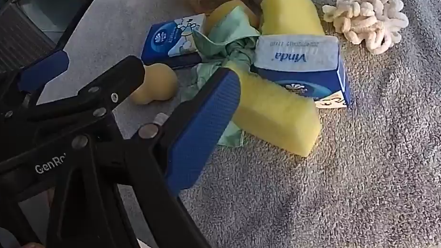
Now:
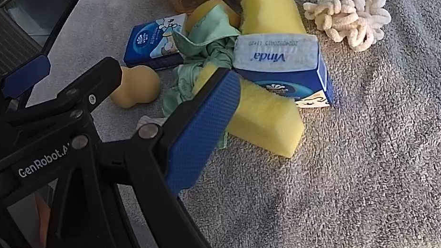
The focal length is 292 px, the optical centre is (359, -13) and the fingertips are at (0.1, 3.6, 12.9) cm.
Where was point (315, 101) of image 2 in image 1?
[333, 102]
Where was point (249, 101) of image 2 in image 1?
[269, 100]
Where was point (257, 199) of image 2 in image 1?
[271, 197]
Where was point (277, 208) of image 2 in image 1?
[291, 206]
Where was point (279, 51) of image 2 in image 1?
[300, 52]
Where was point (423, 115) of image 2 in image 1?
[438, 118]
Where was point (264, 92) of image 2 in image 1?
[283, 92]
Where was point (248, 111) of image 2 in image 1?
[268, 110]
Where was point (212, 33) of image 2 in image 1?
[233, 34]
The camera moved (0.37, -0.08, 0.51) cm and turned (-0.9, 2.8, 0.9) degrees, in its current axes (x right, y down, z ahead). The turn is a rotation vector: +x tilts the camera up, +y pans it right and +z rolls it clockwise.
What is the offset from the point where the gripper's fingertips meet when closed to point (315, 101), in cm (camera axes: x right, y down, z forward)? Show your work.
In image 1: (333, 102)
Lens distortion: small
Without the rotation = (333, 102) rotated by (0.9, -2.8, -0.9) degrees = (321, 98)
Shift in x = 321 − 315 = 6 px, too small to triangulate
Depth ≈ 19.7 cm
Right of the camera ≈ -3.1 cm
Down from the camera ≈ 8.3 cm
From the fingertips = (right, down, depth) − fingertips = (-3.1, 8.3, 19.7) − (0.1, 3.6, 12.9) = (-3.2, 4.7, 6.8) cm
Between the fingers? no
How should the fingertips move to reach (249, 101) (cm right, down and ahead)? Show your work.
In image 1: (269, 100)
Lens distortion: too large to triangulate
Depth ≈ 15.8 cm
Right of the camera ≈ -6.6 cm
Down from the camera ≈ 6.9 cm
From the fingertips = (right, down, depth) − fingertips = (-6.6, 6.9, 15.8) − (0.1, 3.6, 12.9) = (-6.7, 3.3, 2.9) cm
Between the fingers? no
